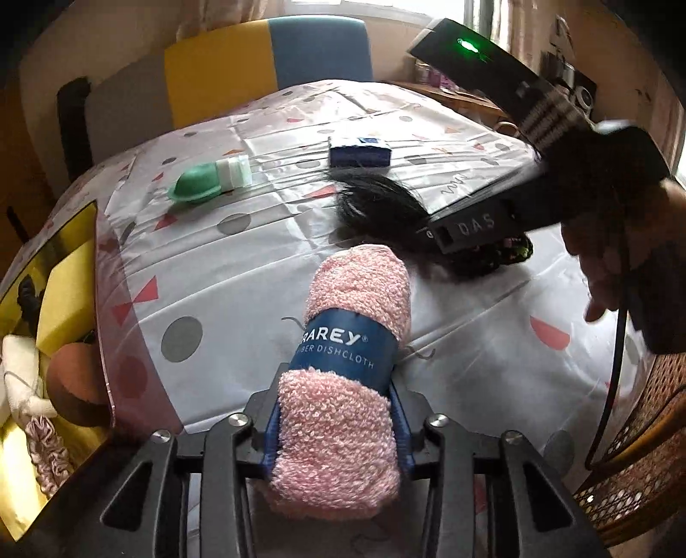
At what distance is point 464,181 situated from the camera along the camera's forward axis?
0.271m

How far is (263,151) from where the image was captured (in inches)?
12.75

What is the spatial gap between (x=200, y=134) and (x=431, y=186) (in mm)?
503

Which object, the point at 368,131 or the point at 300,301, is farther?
the point at 368,131

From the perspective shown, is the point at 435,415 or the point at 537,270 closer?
the point at 435,415

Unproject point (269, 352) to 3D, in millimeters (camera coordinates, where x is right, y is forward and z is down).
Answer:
(-36, 136, 28)

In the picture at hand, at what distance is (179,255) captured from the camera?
0.187 m

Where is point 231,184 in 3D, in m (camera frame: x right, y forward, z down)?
(-0.109, 0.238, -0.118)

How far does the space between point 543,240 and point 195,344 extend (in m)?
0.313

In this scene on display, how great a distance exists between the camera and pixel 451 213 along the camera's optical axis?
0.107m

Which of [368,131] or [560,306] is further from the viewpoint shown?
[368,131]

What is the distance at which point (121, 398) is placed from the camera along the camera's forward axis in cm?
11.0

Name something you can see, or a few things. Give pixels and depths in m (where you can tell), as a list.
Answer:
- wicker chair (635, 451)
- hairpiece (377, 202): 0.184 m
- pink dishcloth roll (356, 301): 0.104 m

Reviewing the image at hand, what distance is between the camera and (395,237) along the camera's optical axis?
18.9 centimetres

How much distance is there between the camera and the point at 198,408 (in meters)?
0.113

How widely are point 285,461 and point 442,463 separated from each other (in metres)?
0.047

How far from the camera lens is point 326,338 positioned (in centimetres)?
9.6

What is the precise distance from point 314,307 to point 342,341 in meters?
0.025
